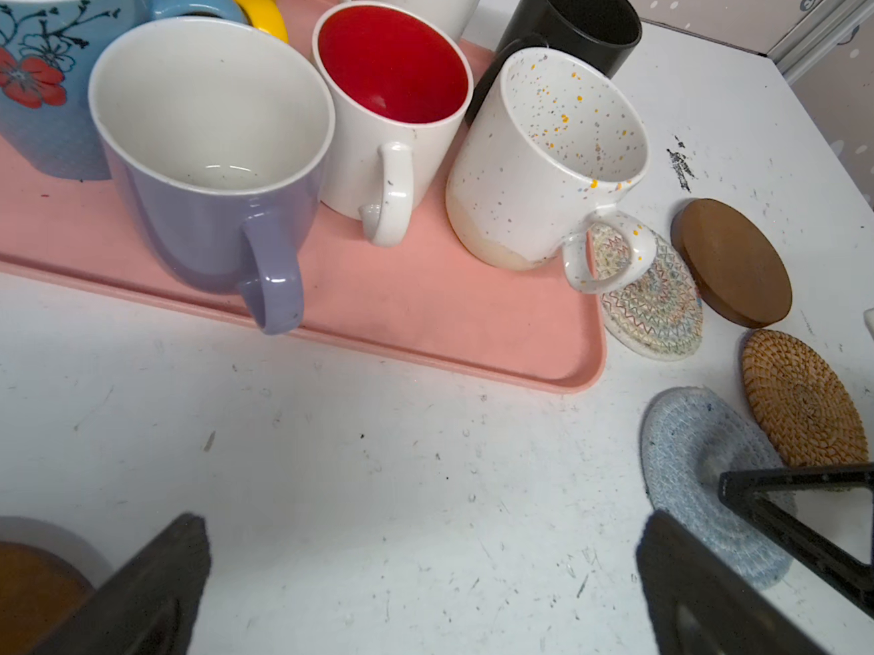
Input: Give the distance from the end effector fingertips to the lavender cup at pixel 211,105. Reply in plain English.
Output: The separation between the fingertips and the lavender cup at pixel 211,105 measures 8.0 inches.
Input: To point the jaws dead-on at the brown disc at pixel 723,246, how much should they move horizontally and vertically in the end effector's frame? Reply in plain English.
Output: The alignment correction needed for the brown disc at pixel 723,246 in the tool frame is 10.0 inches right and 2.4 inches down.
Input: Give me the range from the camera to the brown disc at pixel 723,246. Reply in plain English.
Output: Relative to the camera, the brown disc at pixel 723,246 sits at a depth of 14.7 inches.
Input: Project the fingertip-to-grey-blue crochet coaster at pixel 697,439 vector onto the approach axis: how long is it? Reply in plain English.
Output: The fingertips would come level with the grey-blue crochet coaster after a forward move of 5.7 inches.
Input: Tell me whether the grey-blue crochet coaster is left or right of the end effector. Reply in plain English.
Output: Relative to the end effector, the grey-blue crochet coaster falls on the right.
